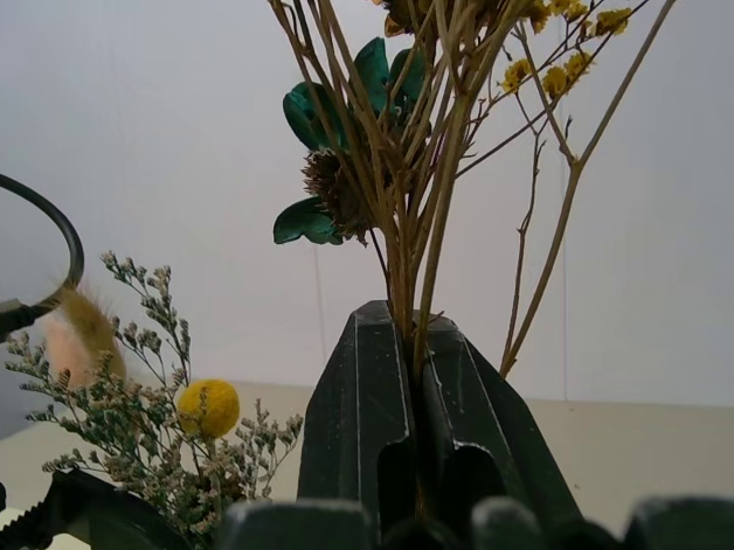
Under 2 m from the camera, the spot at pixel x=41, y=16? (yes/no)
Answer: yes
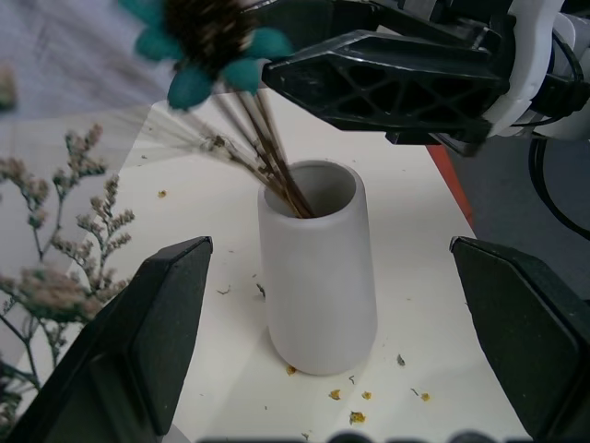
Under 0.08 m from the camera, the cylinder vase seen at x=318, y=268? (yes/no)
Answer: no
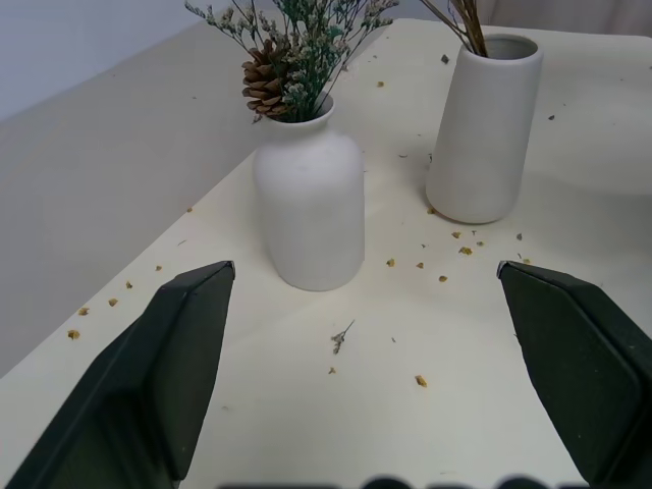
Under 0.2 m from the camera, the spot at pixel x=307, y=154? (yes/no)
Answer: no
